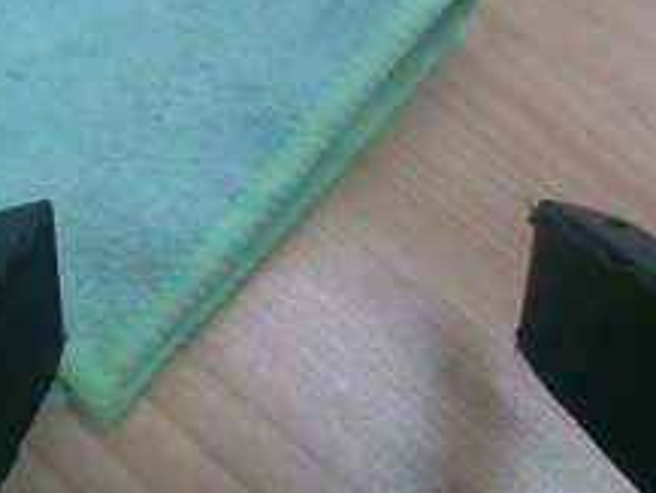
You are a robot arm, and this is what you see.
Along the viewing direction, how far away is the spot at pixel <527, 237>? Approximately 13.6cm
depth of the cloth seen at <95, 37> Approximately 12.4cm
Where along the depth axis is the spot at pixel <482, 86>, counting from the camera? Approximately 15.0cm
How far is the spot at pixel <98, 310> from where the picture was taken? Approximately 10.8cm
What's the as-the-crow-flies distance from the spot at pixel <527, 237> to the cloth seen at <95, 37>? Approximately 9.5cm
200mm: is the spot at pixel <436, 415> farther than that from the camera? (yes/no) No
